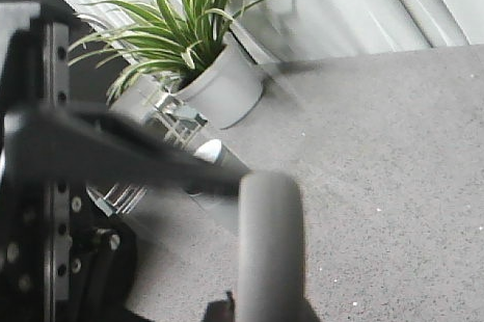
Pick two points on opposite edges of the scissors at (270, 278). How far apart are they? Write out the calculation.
Actual size ≈ 1.1 cm
Opposite edges: (238, 277), (303, 281)
Size in pixels = √((303 - 238)² + (281 - 277)²) = 65 px
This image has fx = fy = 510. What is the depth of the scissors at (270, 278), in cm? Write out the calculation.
Depth = focal length · actual size / size in pixels = 510 · 1.1 / 65 = 8.6 cm
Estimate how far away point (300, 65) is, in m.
1.090
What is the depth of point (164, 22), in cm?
102.4
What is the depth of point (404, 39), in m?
0.785
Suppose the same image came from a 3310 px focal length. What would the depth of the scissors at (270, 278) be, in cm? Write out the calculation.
Depth = focal length · actual size / size in pixels = 3310 · 1.1 / 65 = 56.0 cm
